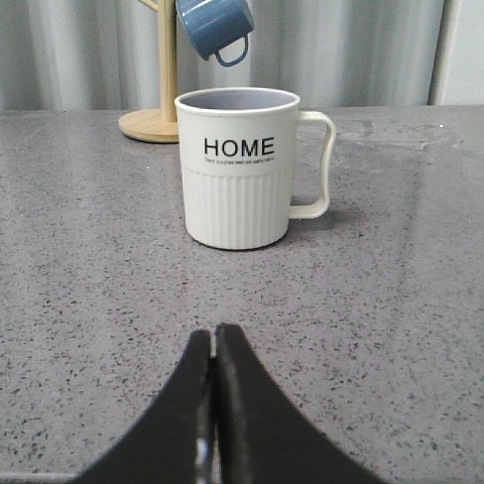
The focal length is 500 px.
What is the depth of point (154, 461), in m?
0.065
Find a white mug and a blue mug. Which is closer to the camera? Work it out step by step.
White mug: pixel (237, 131), depth ≈ 30.2 cm
Blue mug: pixel (214, 24), depth ≈ 54.2 cm
Comparison: 30.2 < 54.2
Answer: white mug
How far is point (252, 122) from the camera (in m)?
0.300
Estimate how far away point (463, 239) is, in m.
0.351
